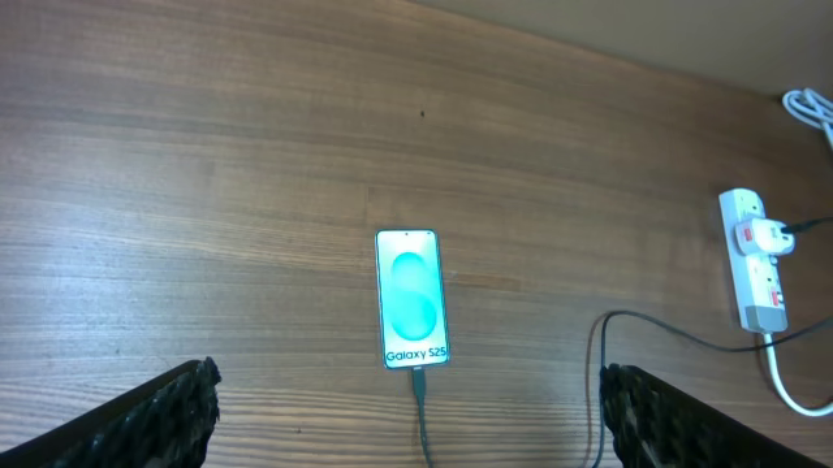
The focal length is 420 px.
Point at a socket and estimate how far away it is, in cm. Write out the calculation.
Location: (759, 294)
Edges: (731, 264), (774, 257)
Size in pixels = √((774 − 731)² + (264 − 257)²) = 44 px
Real size ≈ 6.0 cm
Distance = focal length × real size / size in pixels = 420 × 6.0 / 44 = 57.3 cm
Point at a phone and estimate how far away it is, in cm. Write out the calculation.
Location: (409, 272)
Edges: (405, 231), (417, 365)
Size in pixels = √((417 − 405)² + (365 − 231)²) = 135 px
Real size ≈ 14.4 cm
Distance = focal length × real size / size in pixels = 420 × 14.4 / 135 = 44.8 cm
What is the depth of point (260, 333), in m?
0.40
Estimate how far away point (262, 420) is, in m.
0.38
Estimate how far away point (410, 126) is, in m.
0.52
